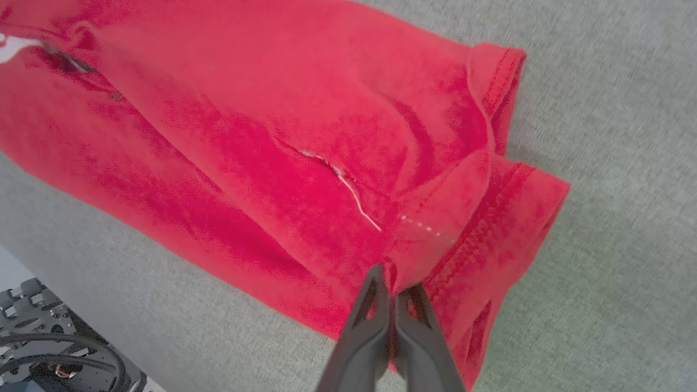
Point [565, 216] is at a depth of 14 cm.
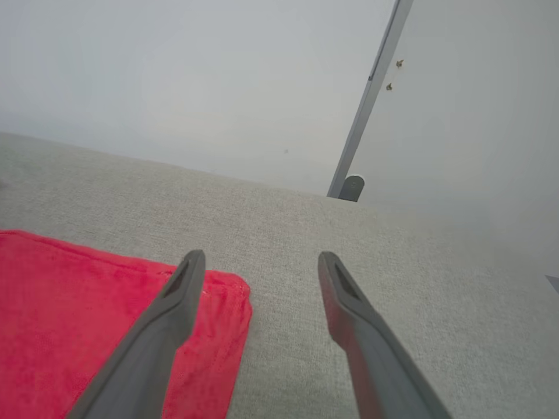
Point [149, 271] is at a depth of 22 cm.
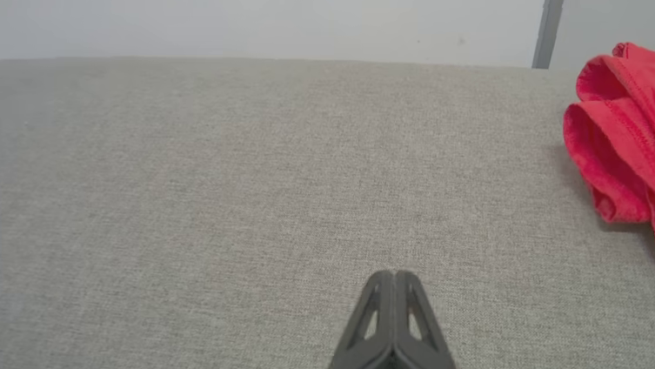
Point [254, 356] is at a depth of 17 cm.
